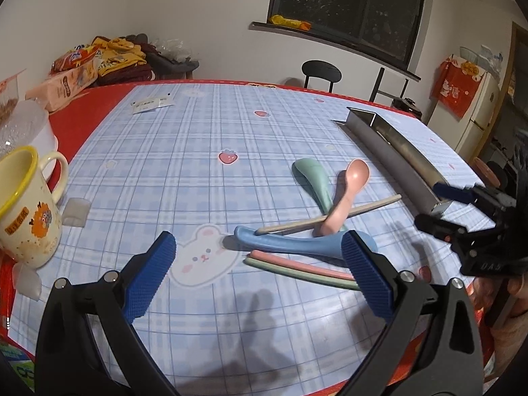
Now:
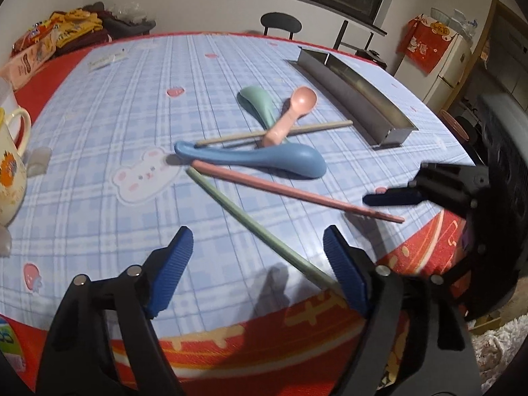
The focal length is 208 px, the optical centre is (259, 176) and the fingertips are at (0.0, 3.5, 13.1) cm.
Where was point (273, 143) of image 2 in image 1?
[332, 231]
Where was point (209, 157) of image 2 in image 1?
[269, 246]
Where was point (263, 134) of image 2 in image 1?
[322, 221]
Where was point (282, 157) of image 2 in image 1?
[339, 246]
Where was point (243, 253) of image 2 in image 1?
[298, 342]
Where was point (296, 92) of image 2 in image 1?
[350, 166]
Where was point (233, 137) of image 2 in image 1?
[292, 225]
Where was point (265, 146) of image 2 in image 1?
[324, 234]
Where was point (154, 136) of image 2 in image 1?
[208, 211]
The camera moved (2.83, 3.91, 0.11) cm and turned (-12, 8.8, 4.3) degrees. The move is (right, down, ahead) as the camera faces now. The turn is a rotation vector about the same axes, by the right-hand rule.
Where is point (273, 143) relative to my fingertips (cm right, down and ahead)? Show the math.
Same point in image 1: (332, 231)
Lens distortion: too large to triangulate
Depth: about 19.9 cm
Right of the camera = (x - centre x) * depth / focal length = (273 - 259) * 19.9 / 208 = 1.3 cm
Down from the camera = (y - centre y) * depth / focal length = (143 - 176) * 19.9 / 208 = -3.2 cm
From the fingertips = (right, down, depth) - fingertips = (1.3, -3.2, 19.9) - (0.0, 3.5, 13.1) = (1.3, -6.7, 6.8) cm
Would the fingertips close on that exact spot? no
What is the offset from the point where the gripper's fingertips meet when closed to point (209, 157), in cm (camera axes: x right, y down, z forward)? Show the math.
Same point in image 1: (269, 246)
Lens distortion: small
Corrected for the turn = (269, 246) rotated by (12, -8.8, -4.3) degrees = (241, 200)
Shift in y = 200 - 157 = 43 px
Pixels from centre = 200 - 176 = 24 px
Depth = (focal length * move down - pixels from centre * move ahead) / shift = (208 * 3.91 - 24 * 0.11) / 43 = (813.28 - 2.64) / 43 = 810.64 / 43 = 18.9 cm
Right of the camera = (x - centre x) * depth / focal length = (209 - 259) * 18.9 / 208 = -4.5 cm
Down from the camera = (y - centre y) * depth / focal length = (157 - 176) * 18.9 / 208 = -1.7 cm
From the fingertips = (right, down, depth) - fingertips = (-4.5, -1.7, 18.9) - (0.0, 3.5, 13.1) = (-4.5, -5.2, 5.8) cm
Would the fingertips close on that exact spot? no
